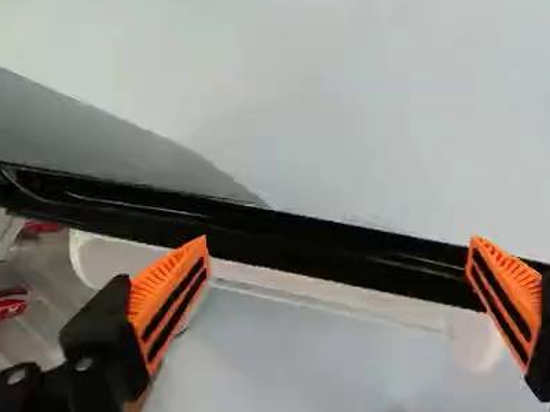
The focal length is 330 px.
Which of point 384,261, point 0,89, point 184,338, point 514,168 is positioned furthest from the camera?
point 184,338

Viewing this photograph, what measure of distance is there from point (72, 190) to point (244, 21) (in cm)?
108.8

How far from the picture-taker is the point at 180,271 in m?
0.166

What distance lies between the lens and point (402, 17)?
1006 millimetres

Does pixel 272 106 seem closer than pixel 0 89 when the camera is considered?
No

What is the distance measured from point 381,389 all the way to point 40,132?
3.218ft

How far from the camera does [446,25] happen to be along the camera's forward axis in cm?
96.5

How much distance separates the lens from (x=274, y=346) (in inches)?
40.50

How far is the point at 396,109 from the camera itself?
997 millimetres

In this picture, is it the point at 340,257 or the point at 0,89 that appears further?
the point at 0,89

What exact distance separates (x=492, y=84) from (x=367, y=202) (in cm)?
56.0

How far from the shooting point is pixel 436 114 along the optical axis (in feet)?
3.165

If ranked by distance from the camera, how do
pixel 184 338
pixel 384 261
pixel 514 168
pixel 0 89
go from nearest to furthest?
pixel 384 261, pixel 0 89, pixel 514 168, pixel 184 338

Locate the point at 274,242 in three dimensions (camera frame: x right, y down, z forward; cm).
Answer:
(0.1, 2.6, 24.6)

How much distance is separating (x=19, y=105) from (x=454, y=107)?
1034 millimetres

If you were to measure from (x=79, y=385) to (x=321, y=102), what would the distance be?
3.454ft

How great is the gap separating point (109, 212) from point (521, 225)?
1.048m

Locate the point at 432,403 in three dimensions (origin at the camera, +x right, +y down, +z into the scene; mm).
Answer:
(437, 548, 903)

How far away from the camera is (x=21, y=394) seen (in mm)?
115

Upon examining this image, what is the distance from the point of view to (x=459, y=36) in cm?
95.1

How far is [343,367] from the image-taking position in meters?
0.976

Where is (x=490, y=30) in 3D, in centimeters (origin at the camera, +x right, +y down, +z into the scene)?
(70.4, -57.8, 92.5)

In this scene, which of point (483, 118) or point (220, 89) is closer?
point (483, 118)
